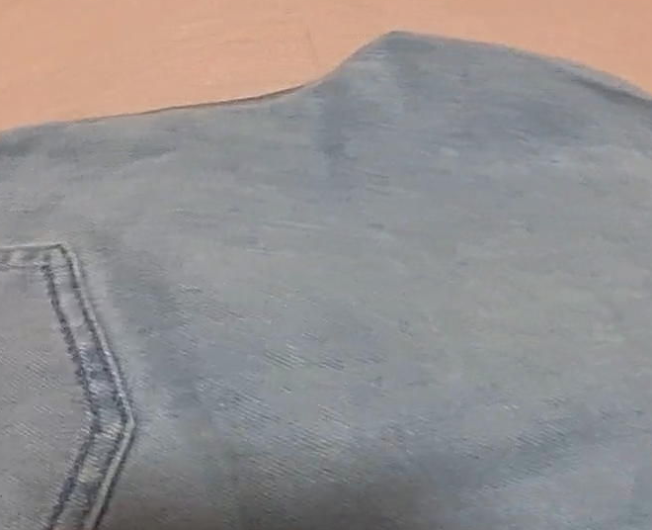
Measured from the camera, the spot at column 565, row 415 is thirteen centimetres away.
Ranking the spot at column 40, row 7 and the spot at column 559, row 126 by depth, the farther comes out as the spot at column 40, row 7.
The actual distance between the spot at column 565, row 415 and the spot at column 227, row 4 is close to twenty-three centimetres.
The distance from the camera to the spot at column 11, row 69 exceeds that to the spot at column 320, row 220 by seven centimetres.
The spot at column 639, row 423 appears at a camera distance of thirteen centimetres.
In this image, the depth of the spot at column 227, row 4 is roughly twenty-seven centimetres.
